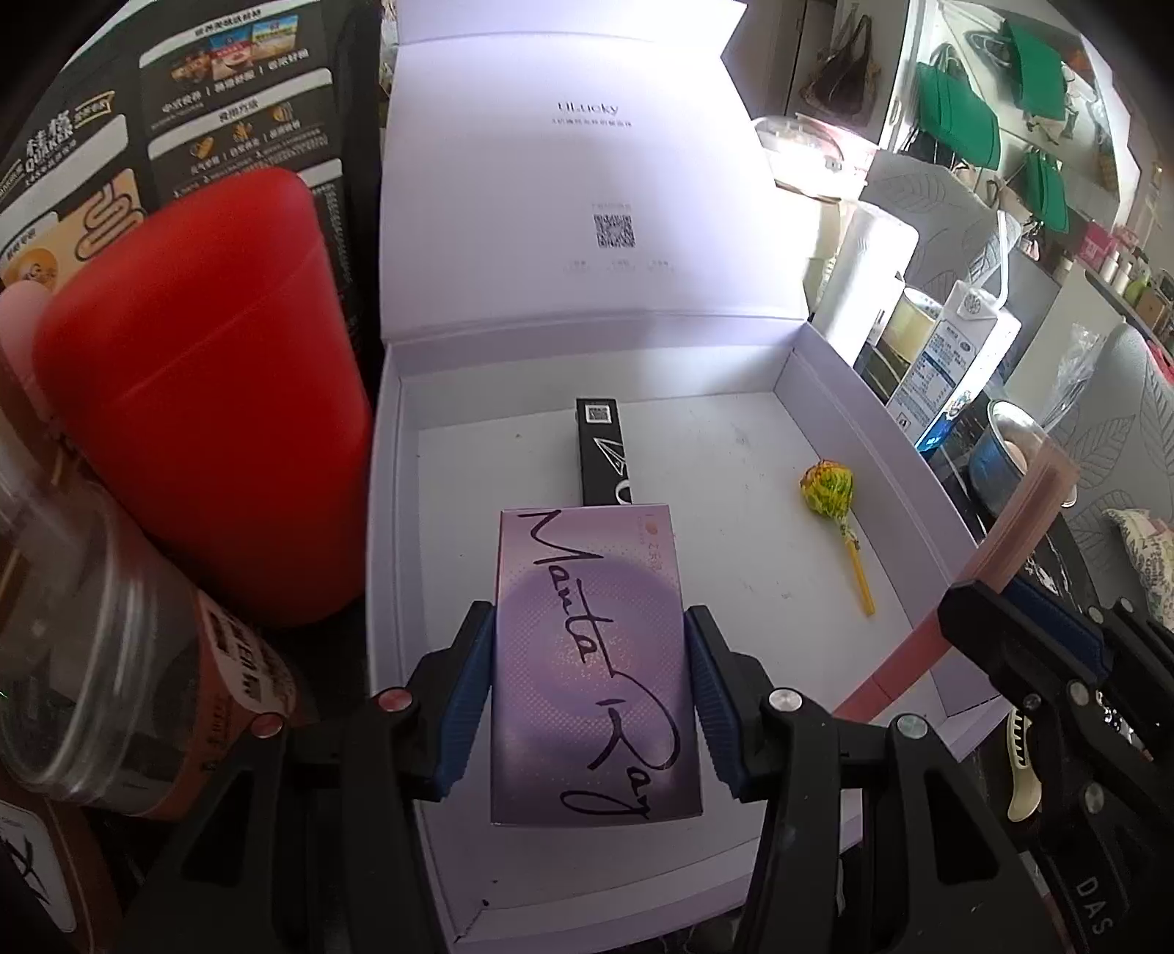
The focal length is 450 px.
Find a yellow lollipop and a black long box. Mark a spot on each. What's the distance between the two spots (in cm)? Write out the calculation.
Yellow lollipop: at (830, 488), depth: about 19.1 cm
Black long box: at (602, 454), depth: about 18.4 cm
Gap in the image plane: about 11.0 cm
Depth gap = 19.1 - 18.4 = 0.7 cm
Total distance = sqrt(gap in the image plane^2 + depth gap^2) = sqrt(11.0^2 + 0.7^2) = 11.0 cm
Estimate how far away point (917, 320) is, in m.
0.301
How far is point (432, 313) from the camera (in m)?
0.178
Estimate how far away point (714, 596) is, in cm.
17.8
